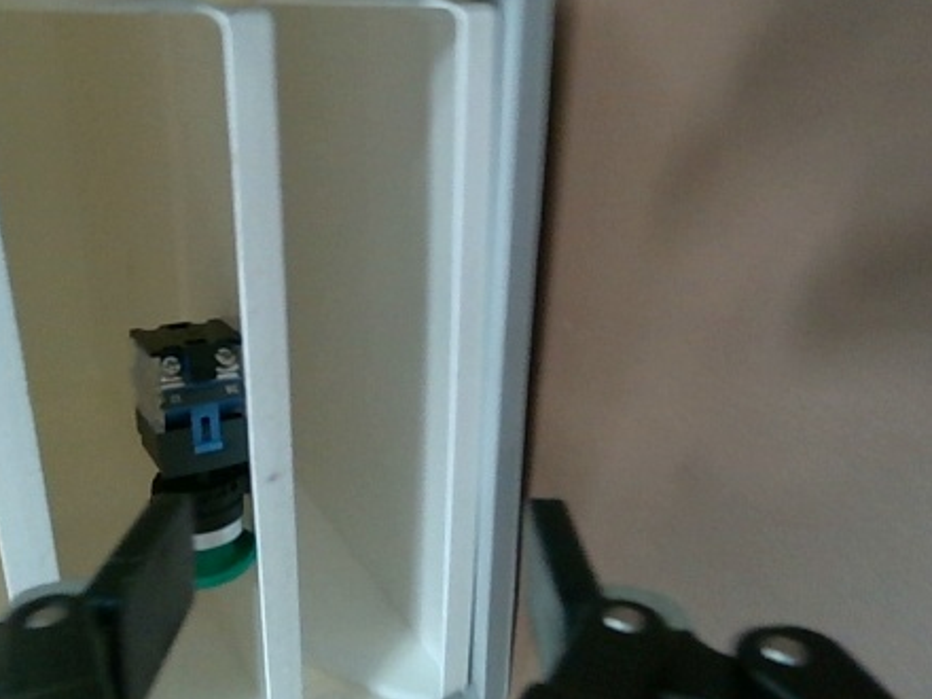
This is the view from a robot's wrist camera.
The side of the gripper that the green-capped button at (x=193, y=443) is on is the left.
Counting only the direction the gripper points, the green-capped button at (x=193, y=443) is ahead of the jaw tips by 16 cm.
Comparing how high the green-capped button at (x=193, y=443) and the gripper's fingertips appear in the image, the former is higher.
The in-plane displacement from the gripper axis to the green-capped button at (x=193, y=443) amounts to 8 cm left and 3 cm down.
